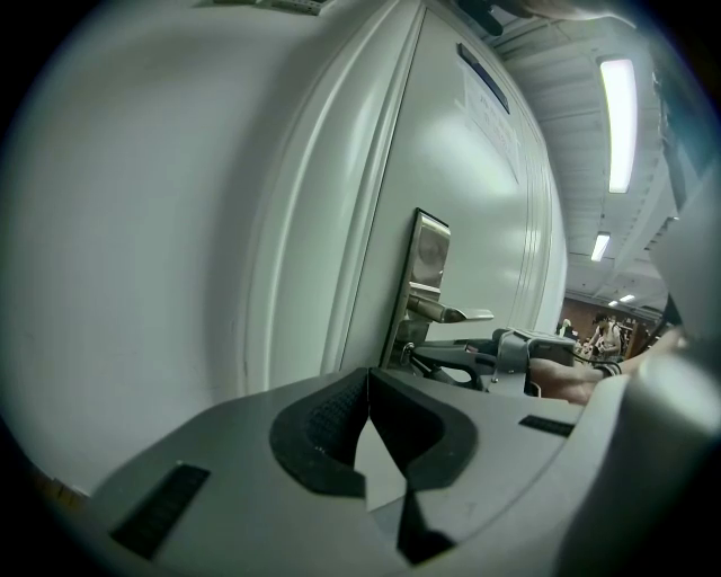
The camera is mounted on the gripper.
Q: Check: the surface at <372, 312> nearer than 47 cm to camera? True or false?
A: true
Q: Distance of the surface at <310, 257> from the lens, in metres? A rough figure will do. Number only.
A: 0.15
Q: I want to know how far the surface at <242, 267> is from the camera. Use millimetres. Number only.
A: 130
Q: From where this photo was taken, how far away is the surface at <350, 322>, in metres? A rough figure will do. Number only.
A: 0.20
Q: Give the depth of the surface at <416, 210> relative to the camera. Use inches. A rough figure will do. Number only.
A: 9
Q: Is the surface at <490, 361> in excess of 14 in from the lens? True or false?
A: false
